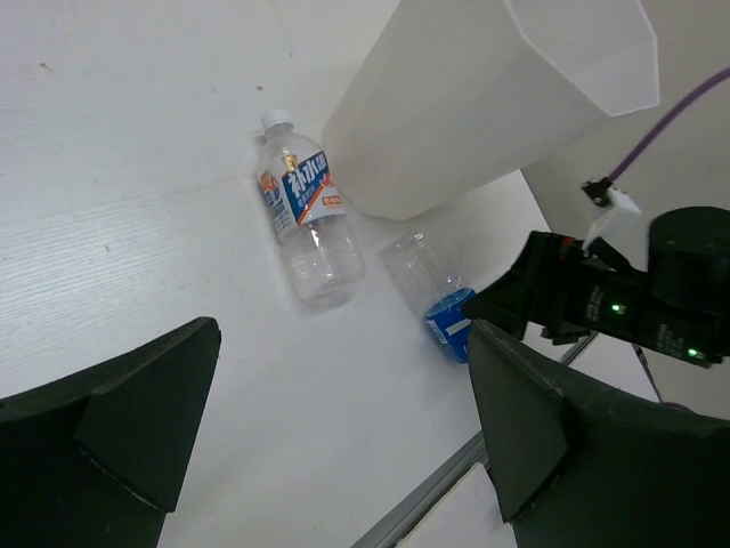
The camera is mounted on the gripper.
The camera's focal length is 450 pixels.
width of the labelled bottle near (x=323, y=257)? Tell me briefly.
The labelled bottle near (x=323, y=257): about 7.3 cm.
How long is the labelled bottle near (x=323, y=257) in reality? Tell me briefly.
About 21.4 cm.
